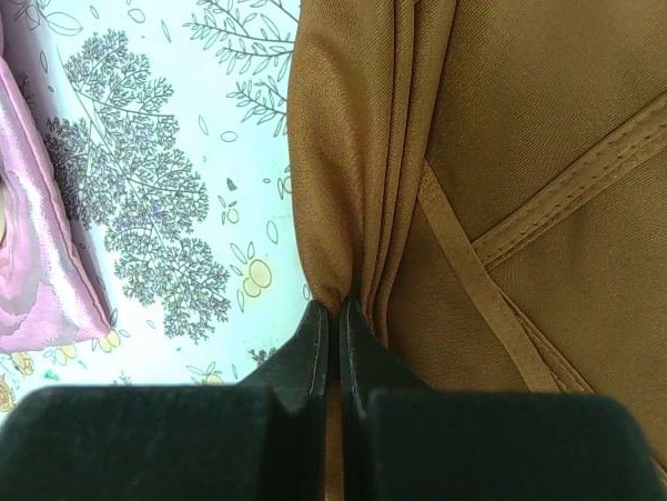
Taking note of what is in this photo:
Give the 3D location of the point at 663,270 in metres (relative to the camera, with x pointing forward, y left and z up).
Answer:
(0.115, -0.089, -0.005)

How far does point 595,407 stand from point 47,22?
0.233m

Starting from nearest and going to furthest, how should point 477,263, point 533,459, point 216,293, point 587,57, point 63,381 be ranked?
point 533,459, point 587,57, point 477,263, point 216,293, point 63,381

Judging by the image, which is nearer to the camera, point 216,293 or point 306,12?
point 306,12

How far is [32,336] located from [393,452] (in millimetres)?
233

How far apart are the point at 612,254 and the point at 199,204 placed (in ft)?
0.470

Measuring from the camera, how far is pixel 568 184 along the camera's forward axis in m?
0.119

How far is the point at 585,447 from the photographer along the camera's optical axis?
3.0cm

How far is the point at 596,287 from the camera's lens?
0.122 metres

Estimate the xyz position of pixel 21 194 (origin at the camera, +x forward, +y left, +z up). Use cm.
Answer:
(18.4, 13.2, 2.3)

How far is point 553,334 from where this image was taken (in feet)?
0.424

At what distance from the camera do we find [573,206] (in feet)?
0.392

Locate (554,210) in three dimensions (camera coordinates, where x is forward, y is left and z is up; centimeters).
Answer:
(12.1, -6.2, 1.1)

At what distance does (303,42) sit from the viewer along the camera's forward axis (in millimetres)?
127

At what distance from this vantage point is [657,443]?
0.125 m

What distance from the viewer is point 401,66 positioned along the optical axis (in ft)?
0.393

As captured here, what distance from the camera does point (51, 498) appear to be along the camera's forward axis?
29 mm

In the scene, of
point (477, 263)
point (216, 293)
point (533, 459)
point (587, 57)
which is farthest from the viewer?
point (216, 293)

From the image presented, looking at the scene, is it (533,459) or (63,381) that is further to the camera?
(63,381)

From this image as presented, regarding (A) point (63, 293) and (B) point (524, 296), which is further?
(A) point (63, 293)

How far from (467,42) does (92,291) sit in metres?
0.184

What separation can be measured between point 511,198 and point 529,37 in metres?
0.043

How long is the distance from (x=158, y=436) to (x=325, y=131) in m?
0.109
